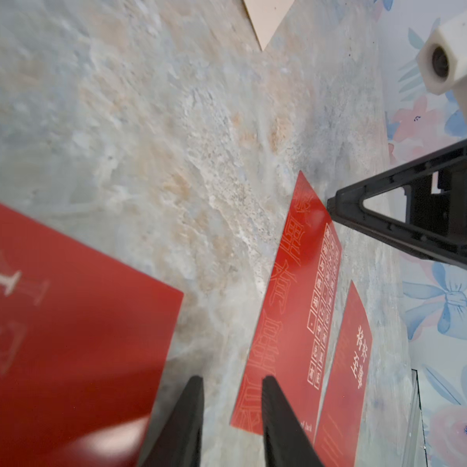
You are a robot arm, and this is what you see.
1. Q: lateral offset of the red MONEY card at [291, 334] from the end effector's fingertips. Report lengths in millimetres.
35 to the right
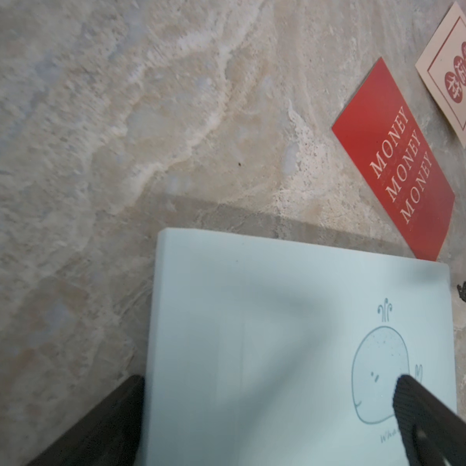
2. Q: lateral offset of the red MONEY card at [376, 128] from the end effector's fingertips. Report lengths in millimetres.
77 to the right
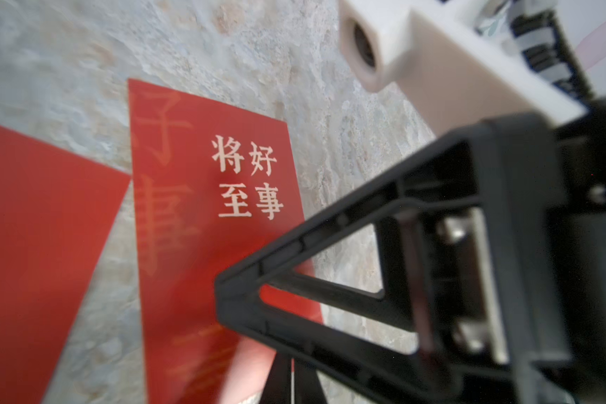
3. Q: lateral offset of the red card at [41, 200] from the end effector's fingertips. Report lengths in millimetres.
87 to the left
